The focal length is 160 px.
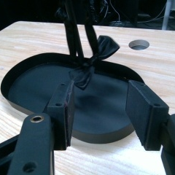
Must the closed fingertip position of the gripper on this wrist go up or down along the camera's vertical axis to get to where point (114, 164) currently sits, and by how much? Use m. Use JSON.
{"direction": "down", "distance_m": 0.095}

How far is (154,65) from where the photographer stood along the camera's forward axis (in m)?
0.331

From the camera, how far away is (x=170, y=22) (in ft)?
5.702

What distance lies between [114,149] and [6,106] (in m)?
0.228

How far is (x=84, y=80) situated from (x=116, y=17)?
6.157 ft

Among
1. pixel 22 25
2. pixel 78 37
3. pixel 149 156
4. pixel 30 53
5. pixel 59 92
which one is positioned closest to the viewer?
pixel 59 92

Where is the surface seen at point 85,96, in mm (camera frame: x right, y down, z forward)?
(-5, 16, 298)

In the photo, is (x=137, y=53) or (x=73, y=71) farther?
(x=137, y=53)

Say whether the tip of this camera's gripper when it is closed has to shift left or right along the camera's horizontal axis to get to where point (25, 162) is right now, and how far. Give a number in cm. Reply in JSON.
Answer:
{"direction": "left", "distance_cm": 2.8}

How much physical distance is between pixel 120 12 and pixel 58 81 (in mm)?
1755

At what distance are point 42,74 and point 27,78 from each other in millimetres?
35

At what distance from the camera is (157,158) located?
20.3cm

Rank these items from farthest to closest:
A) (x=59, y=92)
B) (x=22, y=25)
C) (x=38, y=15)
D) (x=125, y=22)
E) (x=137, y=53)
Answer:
(x=125, y=22)
(x=38, y=15)
(x=22, y=25)
(x=137, y=53)
(x=59, y=92)

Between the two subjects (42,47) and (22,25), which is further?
(22,25)

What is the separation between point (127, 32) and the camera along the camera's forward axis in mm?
448

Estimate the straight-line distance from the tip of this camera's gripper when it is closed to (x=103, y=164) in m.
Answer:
0.137

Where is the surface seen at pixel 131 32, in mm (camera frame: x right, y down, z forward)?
(124, -155, 443)

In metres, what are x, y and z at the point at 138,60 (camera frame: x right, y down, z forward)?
(0.113, -0.061, 0.351)

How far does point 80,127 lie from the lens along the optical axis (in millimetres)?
252

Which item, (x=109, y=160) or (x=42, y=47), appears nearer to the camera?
(x=109, y=160)

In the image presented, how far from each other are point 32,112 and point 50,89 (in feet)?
0.259

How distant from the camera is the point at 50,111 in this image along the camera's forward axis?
0.240 ft

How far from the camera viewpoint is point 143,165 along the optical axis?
0.200 meters

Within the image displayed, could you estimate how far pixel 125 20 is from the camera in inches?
73.16

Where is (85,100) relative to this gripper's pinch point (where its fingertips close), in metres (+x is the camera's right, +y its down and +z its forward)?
(-0.012, 0.018, 0.177)

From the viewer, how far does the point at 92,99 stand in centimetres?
28.9

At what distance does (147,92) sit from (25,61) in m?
0.350
